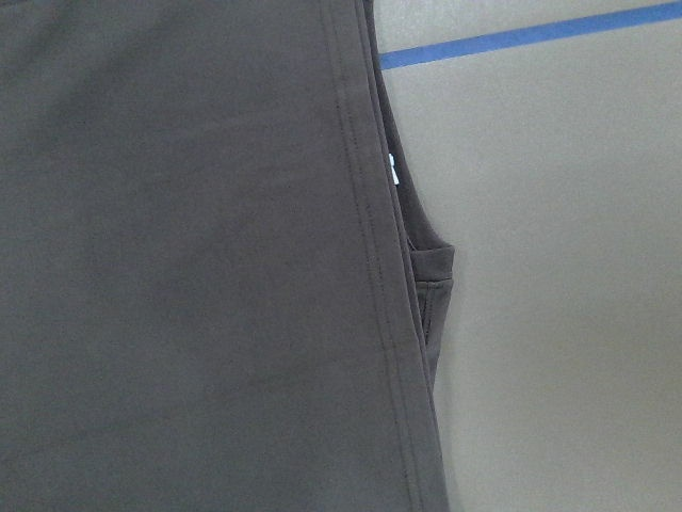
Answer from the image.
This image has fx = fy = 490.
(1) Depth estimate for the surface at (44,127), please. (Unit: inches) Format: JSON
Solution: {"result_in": 11.9}
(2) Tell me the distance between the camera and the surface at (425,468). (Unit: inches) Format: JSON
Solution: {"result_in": 11.0}
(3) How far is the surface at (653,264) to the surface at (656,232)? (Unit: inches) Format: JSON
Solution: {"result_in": 0.7}
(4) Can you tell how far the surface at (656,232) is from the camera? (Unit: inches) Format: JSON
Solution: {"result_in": 11.0}
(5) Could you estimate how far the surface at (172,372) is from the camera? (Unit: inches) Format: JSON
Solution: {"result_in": 11.4}
